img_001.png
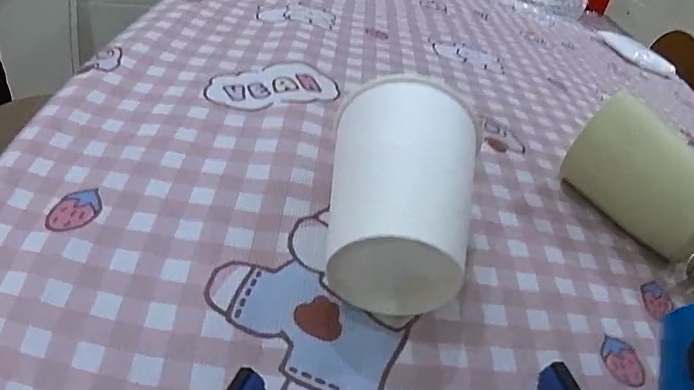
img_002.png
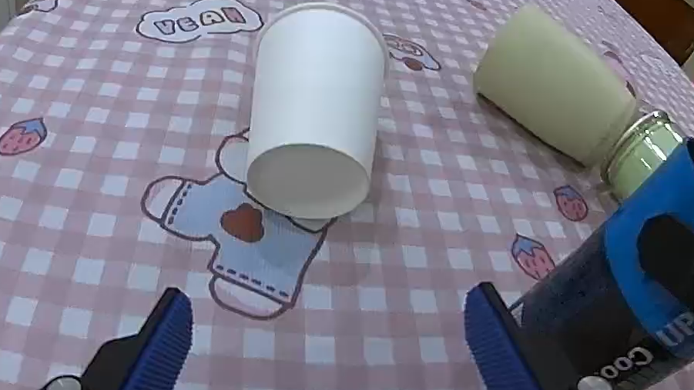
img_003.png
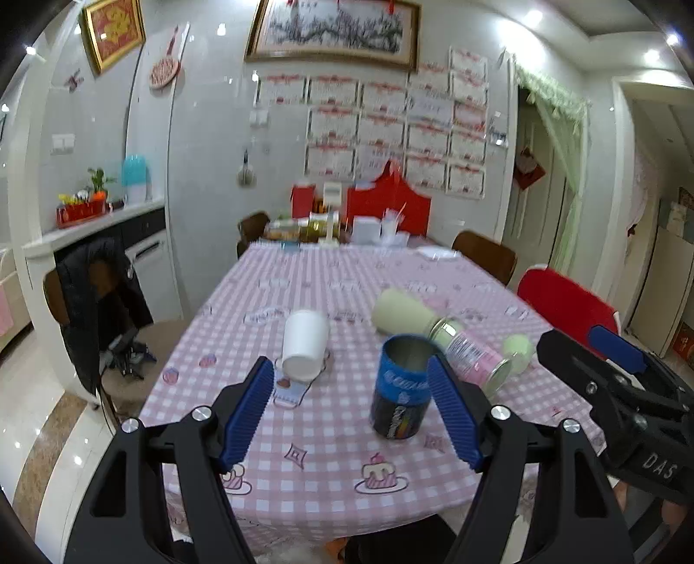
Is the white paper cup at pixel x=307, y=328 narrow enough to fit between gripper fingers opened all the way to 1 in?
no
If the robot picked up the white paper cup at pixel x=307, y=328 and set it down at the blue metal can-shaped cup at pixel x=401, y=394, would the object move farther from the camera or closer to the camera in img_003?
closer
